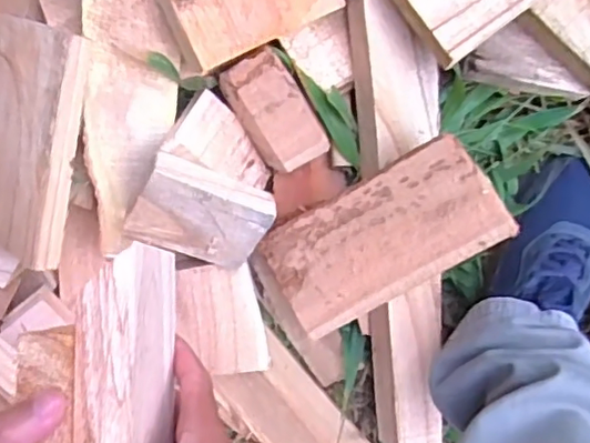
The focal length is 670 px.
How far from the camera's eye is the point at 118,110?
0.606 m

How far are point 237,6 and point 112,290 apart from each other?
12.17 inches

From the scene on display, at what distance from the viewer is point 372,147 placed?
61.1 cm

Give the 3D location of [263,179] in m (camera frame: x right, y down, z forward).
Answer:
(-0.032, -0.042, 0.669)

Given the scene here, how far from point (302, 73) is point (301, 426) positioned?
1.323ft

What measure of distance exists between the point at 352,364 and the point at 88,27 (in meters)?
0.421

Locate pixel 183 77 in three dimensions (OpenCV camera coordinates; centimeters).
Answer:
(-10.2, -13.1, 60.9)

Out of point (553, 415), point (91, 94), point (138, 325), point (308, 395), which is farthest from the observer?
point (308, 395)

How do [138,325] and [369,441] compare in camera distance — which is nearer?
[138,325]

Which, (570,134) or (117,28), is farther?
(570,134)

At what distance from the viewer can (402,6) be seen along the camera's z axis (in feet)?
1.811

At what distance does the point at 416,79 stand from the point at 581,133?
0.174m

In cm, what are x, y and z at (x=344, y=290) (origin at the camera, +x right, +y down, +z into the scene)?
(4.6, 6.5, 62.8)

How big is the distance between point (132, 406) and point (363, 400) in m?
0.467

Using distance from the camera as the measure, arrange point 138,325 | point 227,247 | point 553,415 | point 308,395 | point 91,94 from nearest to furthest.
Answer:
1. point 138,325
2. point 553,415
3. point 91,94
4. point 227,247
5. point 308,395

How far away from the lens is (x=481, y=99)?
0.643 meters

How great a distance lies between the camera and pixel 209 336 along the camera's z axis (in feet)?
2.372

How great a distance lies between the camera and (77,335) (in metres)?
0.315

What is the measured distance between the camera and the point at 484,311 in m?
0.611

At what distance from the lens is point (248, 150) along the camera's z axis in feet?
2.137

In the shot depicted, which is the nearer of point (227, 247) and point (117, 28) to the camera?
point (117, 28)

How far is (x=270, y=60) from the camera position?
23.39 inches

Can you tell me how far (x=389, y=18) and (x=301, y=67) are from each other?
89 mm
